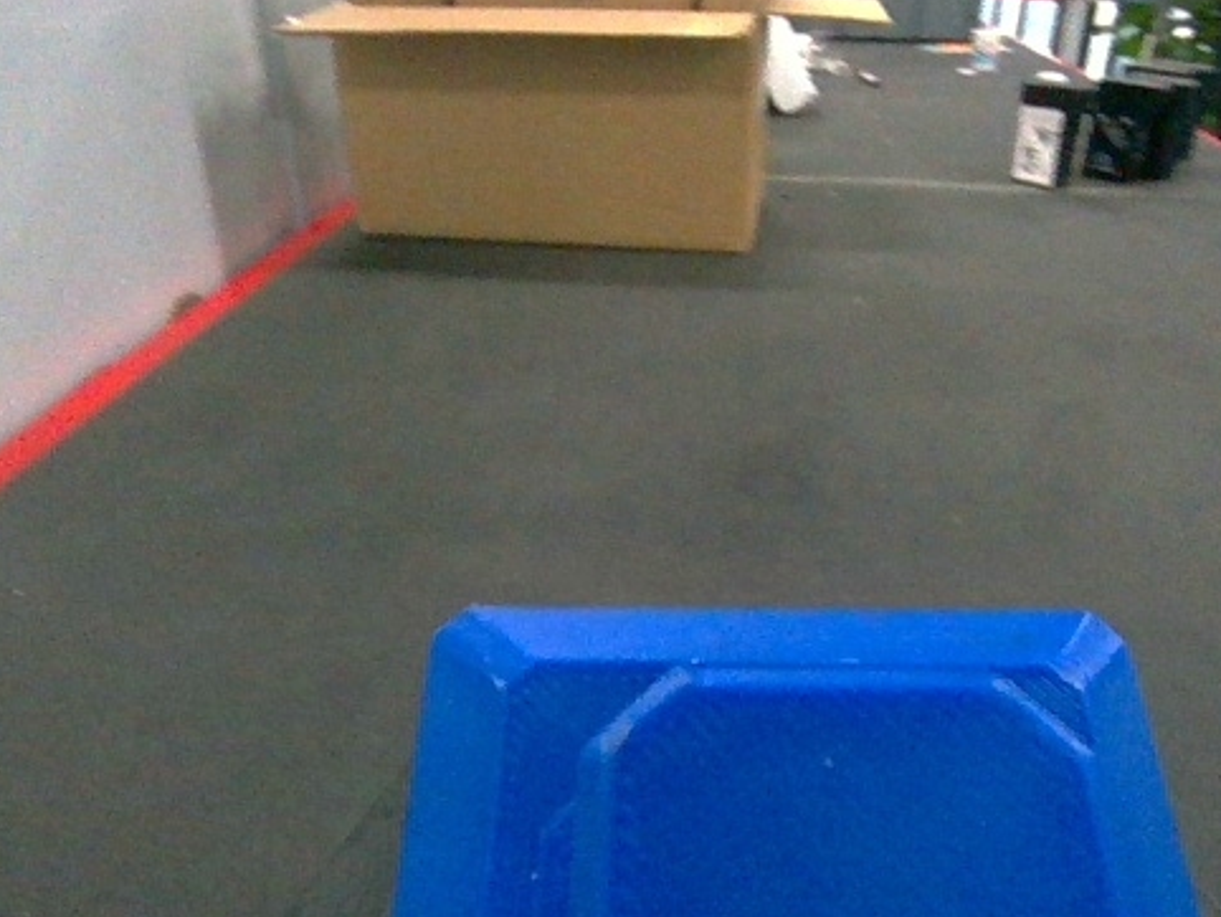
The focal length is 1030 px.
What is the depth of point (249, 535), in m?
0.653
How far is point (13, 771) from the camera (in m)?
0.479
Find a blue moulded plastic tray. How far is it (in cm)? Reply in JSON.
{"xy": [837, 844], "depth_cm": 6.3}
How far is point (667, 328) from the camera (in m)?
0.961
